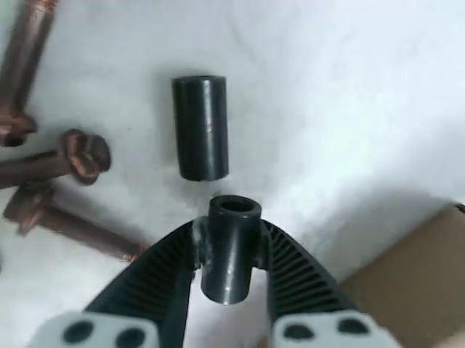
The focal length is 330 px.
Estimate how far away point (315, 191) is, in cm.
13.3
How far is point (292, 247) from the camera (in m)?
0.111
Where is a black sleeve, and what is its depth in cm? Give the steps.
Position in the image: (232, 256)
Edge pixels: (230, 304), (232, 195)
Apparent size = sqrt((232 - 230)^2 + (304 - 195)^2) = 109 px
True size ≈ 4.0 cm
Depth = focal length * true size / apparent size = 330 * 4.0 / 109 = 12.1 cm
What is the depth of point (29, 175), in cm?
11.9
